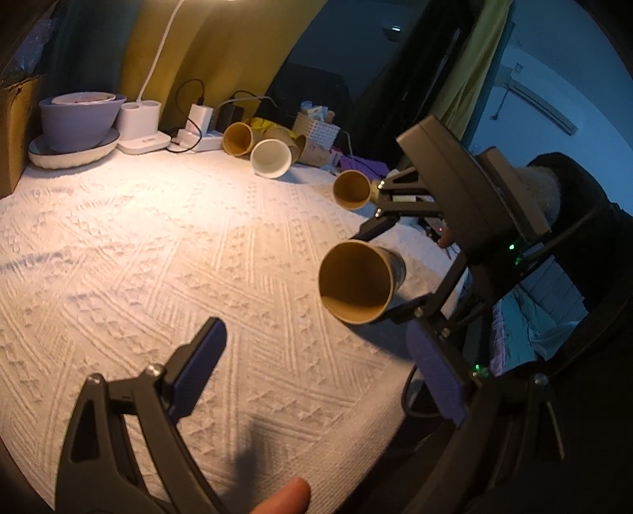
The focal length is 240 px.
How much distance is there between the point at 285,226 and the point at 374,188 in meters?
0.322

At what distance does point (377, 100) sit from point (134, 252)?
1352 mm

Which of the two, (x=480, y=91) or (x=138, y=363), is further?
(x=480, y=91)

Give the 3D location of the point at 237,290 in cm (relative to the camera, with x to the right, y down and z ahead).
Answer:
(-6.4, 2.8, 19.0)

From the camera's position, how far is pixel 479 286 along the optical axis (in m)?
0.145

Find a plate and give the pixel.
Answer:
(74, 159)

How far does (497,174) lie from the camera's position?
12.8 centimetres

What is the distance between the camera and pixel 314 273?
25.5 centimetres

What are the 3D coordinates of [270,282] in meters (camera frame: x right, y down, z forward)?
(-0.040, 0.024, 0.215)

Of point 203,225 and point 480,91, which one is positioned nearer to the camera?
point 203,225

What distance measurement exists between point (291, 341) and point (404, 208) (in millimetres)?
142

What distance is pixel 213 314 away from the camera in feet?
0.527

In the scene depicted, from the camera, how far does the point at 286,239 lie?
0.282 m

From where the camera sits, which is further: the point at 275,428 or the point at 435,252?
the point at 435,252

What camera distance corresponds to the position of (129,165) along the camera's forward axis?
25.5 centimetres

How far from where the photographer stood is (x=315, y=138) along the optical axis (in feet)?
1.928

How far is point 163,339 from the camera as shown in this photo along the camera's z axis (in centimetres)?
12.6

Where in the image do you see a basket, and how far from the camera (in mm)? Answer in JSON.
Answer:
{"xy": [318, 126], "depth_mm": 566}

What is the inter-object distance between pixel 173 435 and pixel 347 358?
0.157 meters
